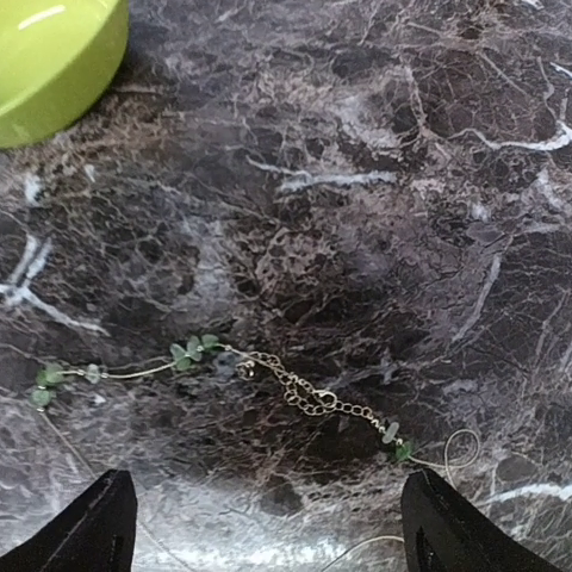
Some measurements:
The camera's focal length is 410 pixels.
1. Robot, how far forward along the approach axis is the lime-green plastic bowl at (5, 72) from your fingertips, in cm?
About 13.1 centimeters, forward only.
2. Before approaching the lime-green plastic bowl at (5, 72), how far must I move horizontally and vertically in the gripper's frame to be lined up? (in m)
Move the gripper 0.137 meters left and 0.118 meters up.
